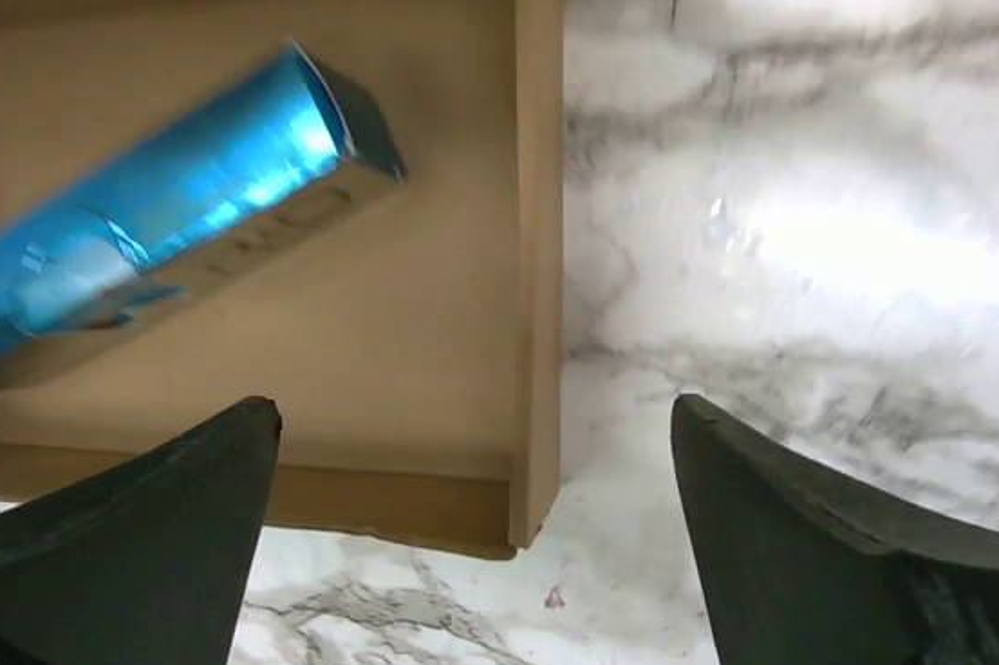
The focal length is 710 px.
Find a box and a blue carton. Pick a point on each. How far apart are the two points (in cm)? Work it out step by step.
Box: at (87, 6), depth ~ 27.6 cm
Blue carton: at (280, 156), depth ~ 21.2 cm
Offset in the image plane ~ 12.2 cm
Depth offset = 27.6 - 21.2 = 6.4 cm
Distance = sqrt(offset in the image plane**2 + depth offset**2) = sqrt(12.2**2 + 6.4**2) = 13.8 cm
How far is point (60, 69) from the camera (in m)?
0.29
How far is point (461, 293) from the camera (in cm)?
25.4
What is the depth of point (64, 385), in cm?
29.8
